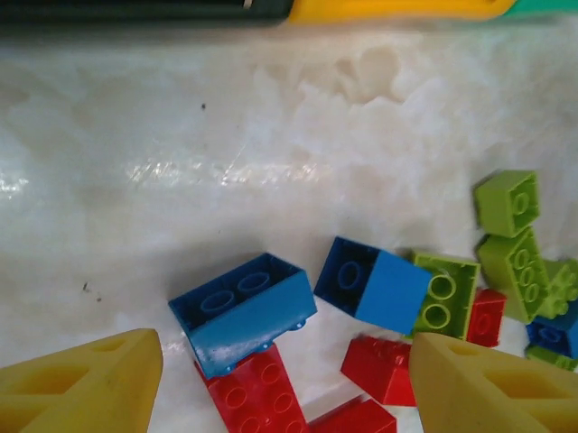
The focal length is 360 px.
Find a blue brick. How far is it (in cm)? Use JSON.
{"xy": [554, 334], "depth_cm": 26.8}
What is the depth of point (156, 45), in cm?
12.6
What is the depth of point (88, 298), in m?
0.127
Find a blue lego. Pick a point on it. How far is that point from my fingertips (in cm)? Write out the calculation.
Where the fingertips would meet: pixel (286, 349), depth ≈ 9.4 cm
Blue lego: pixel (231, 317), depth ≈ 12.1 cm
Forward = object depth − fingertip depth = 12.1 − 9.4 = 2.7 cm
Right of the fingertips ≈ -1.8 cm
Down from the fingertips ≈ -0.1 cm
Total distance = √(forward² + right² + down²) = √(2.7² + (-1.8)² + (-0.1)²) = 3.2 cm
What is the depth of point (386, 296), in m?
0.157
